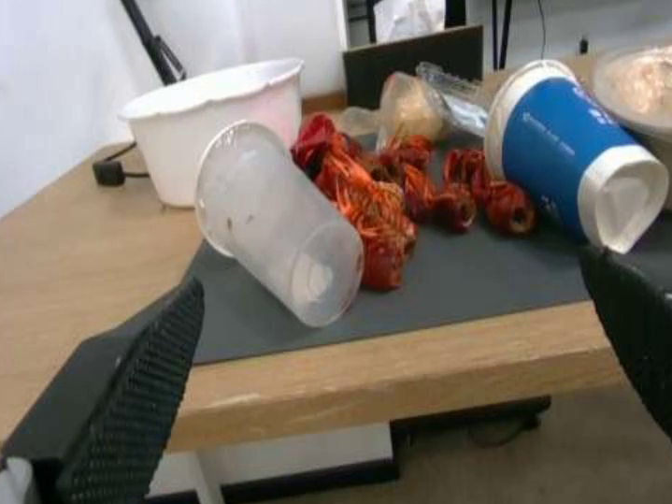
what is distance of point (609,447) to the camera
1085 millimeters or so.
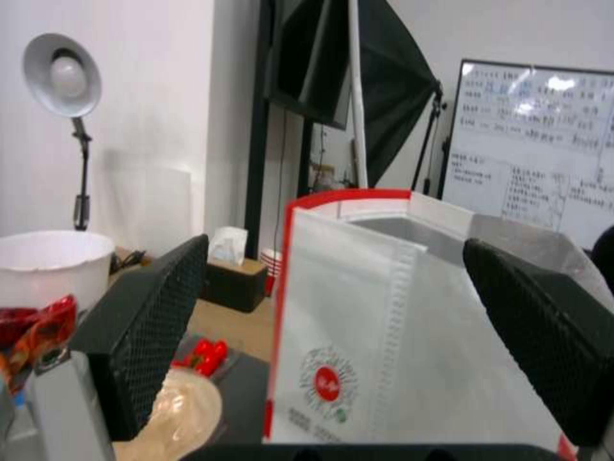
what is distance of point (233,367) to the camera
560 millimeters or so.
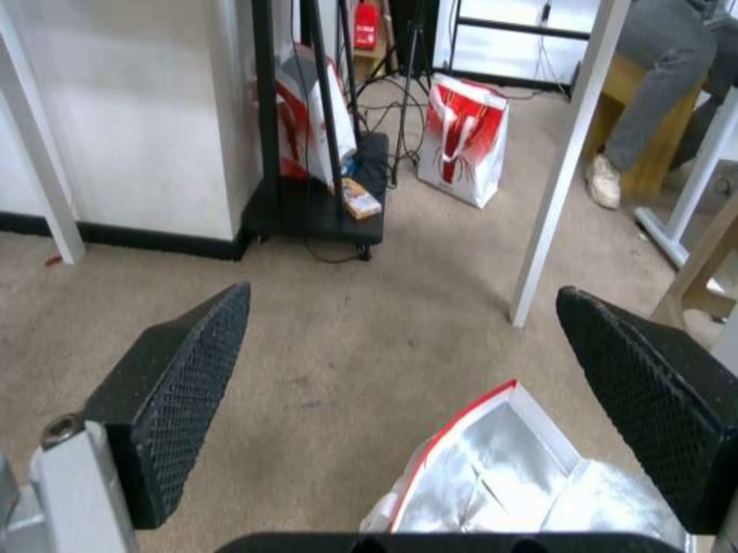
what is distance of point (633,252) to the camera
1323 millimeters or so.
